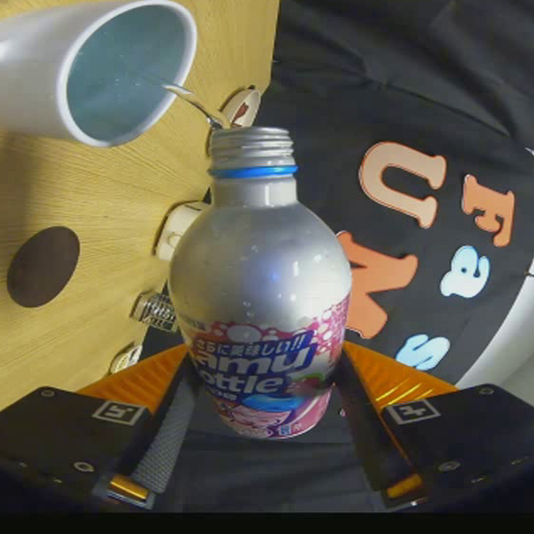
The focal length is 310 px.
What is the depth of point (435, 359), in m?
0.847
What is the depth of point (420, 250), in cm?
82.7
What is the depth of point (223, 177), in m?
0.095
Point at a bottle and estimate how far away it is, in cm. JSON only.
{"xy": [261, 271], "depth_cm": 8.7}
